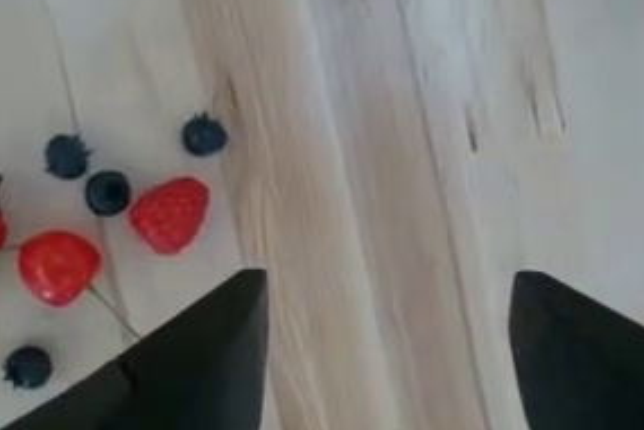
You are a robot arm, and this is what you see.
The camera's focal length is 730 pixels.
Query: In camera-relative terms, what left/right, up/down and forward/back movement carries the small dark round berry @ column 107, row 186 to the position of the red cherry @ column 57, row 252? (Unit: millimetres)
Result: 13mm to the left, 21mm down, 11mm back
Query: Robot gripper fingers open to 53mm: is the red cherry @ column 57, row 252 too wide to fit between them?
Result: no
